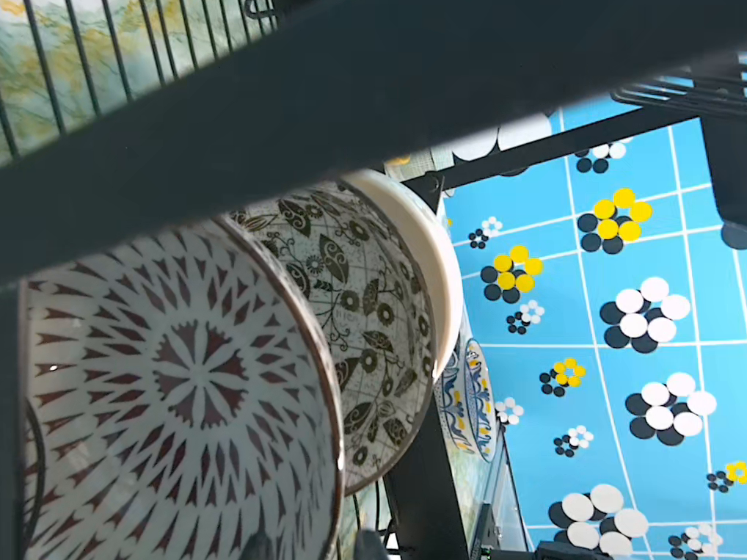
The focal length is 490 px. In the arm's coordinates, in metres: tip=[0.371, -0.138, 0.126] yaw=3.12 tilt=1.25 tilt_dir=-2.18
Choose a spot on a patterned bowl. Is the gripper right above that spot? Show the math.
Patterned bowl: at (180, 431)
Where the gripper would land: (30, 550)
Offset right in the image ≈ 0.022 m
Offset up in the image ≈ 0.030 m
Image right, in the arm's axes = (cos(yaw), sin(yaw)) = (cos(3.12), sin(3.12)) = (-1.000, 0.022)
Image up, in the arm's axes = (-sin(yaw), cos(yaw)) = (-0.022, -1.000)
Move = offset right · image right + offset up · image up = 0.022 · (-1.000, 0.022) + 0.030 · (-0.022, -1.000) = (-0.023, -0.030) m
New position = tip + move = (0.371, -0.138) + (-0.023, -0.030) = (0.348, -0.168) m
Length of the move = √((-0.023)² + (-0.030)²) = 0.038 m
Lined up (within 0.02 m)? 0.038 ≥ 0.02, so no
